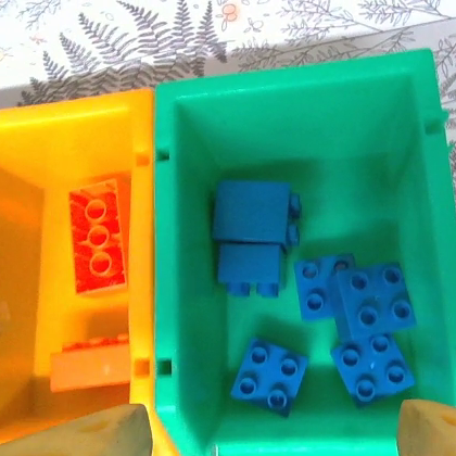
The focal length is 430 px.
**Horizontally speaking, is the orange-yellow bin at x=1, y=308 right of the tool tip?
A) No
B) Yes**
A) No

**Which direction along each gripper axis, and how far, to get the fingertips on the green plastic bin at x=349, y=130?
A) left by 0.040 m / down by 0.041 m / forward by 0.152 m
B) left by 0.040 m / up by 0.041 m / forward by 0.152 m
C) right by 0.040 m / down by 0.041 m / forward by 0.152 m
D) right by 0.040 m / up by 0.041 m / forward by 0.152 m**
D) right by 0.040 m / up by 0.041 m / forward by 0.152 m

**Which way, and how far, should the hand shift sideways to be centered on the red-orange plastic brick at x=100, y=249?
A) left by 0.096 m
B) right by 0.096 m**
A) left by 0.096 m

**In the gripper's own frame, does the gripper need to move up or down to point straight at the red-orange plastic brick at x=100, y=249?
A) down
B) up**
A) down

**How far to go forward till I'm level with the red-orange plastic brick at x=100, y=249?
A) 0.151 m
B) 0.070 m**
A) 0.151 m

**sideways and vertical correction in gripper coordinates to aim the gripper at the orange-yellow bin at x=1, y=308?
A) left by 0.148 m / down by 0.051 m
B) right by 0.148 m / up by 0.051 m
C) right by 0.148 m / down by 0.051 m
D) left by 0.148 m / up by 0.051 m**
A) left by 0.148 m / down by 0.051 m

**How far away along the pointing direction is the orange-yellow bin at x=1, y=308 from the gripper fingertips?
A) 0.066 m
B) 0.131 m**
B) 0.131 m

